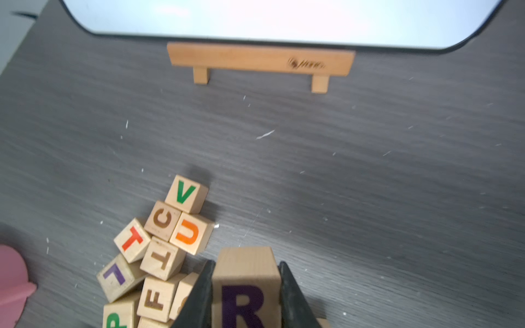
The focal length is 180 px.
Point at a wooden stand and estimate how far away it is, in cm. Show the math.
Location: (261, 60)
Opposite edges: (171, 62), (348, 73)
Apparent size = √((348 − 171)² + (73 − 62)²) = 177 px
True size ≈ 19.1 cm
Depth = focal length × true size ÷ apparent size = 180 × 19.1 ÷ 177 = 19.4 cm
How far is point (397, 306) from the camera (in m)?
0.173
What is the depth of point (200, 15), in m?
0.189
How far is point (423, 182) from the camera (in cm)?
19.7
